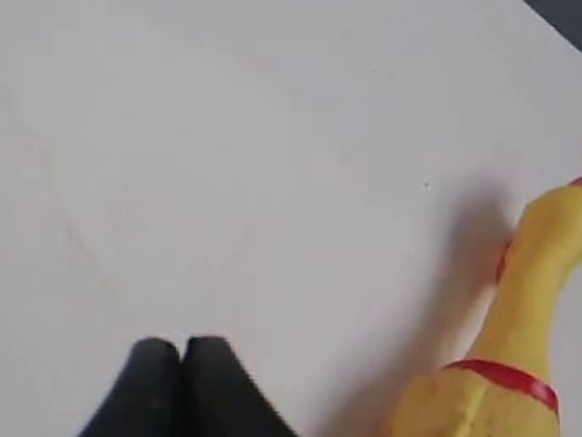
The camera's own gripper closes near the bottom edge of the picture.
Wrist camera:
Is the target, the chicken at <500, 436>, left or right of where the fingers are?
Options: right | left
right
If we only count the gripper's forward direction, how far is the chicken at <500, 436> from the fingertips?
Options: 181 millimetres | 103 millimetres
181 millimetres
